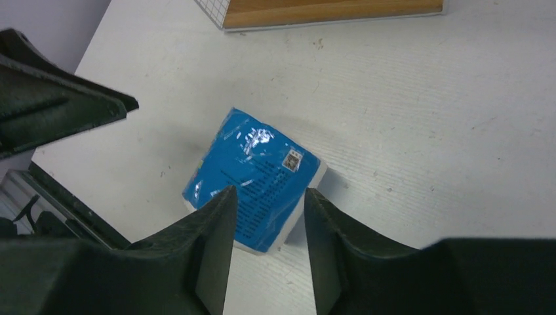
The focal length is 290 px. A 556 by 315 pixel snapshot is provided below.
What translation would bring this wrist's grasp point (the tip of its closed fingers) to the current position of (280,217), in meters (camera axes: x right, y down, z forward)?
(0.007, 0.034, 0.095)

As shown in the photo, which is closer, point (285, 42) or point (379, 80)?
point (379, 80)

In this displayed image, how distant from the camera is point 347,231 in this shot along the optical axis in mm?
86

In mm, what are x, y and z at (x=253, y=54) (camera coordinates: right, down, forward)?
(-32, -145, 405)

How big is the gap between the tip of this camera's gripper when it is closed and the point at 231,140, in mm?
109

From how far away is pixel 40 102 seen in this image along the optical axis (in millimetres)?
184

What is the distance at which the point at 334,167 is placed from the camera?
314 mm

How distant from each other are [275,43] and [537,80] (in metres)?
0.289

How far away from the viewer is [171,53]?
48.1 cm

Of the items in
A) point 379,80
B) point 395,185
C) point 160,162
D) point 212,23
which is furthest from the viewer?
point 212,23

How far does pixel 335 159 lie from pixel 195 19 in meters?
0.349

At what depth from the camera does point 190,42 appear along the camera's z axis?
18.41 inches

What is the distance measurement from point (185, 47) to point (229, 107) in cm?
15.9

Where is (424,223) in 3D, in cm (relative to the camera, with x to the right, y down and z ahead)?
(13.9, 6.2, 26.4)

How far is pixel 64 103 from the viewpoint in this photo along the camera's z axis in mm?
190

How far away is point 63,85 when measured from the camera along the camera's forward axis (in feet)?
0.614

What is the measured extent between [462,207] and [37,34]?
2.544 feet

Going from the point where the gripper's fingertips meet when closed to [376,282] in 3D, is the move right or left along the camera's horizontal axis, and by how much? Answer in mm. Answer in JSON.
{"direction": "right", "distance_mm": 21}

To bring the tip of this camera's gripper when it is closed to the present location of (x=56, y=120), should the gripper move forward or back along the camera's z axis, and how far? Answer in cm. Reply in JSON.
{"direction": "forward", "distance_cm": 4.1}

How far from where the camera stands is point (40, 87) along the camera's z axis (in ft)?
0.600

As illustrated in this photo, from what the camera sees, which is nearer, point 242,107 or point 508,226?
point 508,226

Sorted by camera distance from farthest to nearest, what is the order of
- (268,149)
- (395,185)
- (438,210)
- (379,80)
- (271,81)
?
(271,81)
(379,80)
(395,185)
(438,210)
(268,149)

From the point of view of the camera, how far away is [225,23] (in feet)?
1.395

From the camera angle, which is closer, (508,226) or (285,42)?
(508,226)

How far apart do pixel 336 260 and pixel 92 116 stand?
199 mm

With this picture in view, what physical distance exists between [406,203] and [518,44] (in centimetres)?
18.5

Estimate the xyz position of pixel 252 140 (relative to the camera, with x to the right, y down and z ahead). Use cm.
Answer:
(-2.0, -1.4, 24.0)
